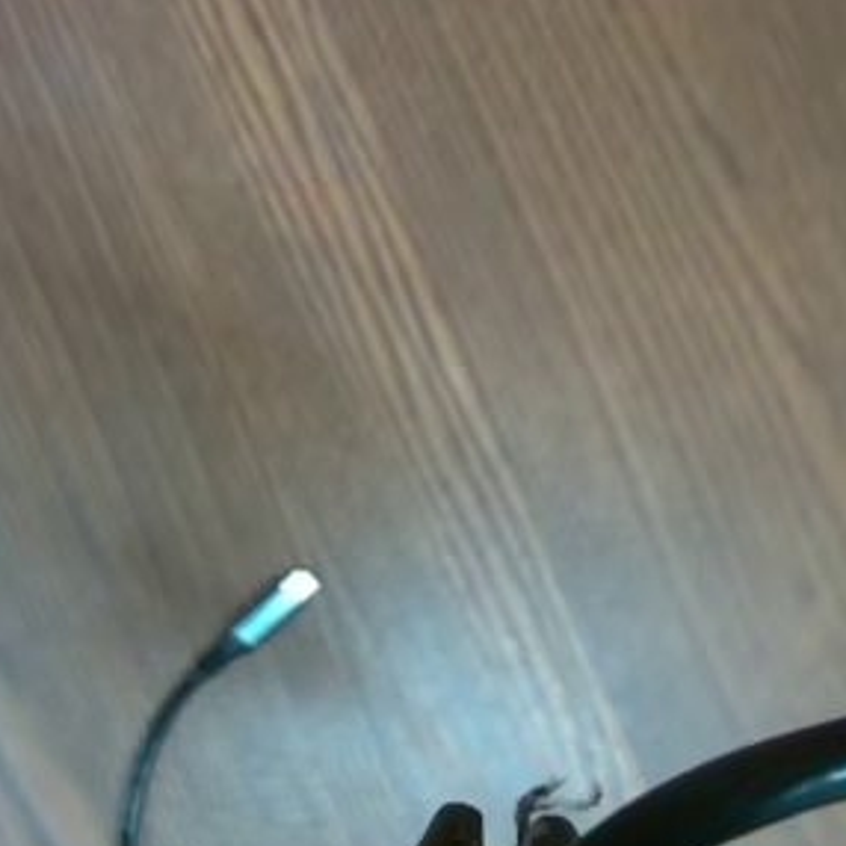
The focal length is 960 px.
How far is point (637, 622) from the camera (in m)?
0.33
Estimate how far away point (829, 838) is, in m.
0.35
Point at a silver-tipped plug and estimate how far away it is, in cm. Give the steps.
Pixel: (285, 599)
Opposite edges: (241, 642), (308, 575)
Apparent size = √((308 − 241)² + (642 − 575)²) = 95 px
True size ≈ 2.9 cm
Distance = focal length × true size / apparent size = 960 × 2.9 / 95 = 29.3 cm
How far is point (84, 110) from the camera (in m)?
0.29
